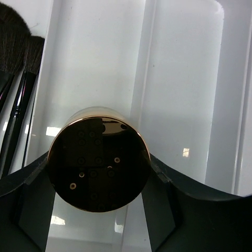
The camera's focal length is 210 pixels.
1. Estimate the distance from the fingertips to the white tray at (184, 79). (in centimeters) Number only.
11.5
2. Estimate depth: the round gold-tan jar at (97, 157). (in centimeters) Number only.
11.6
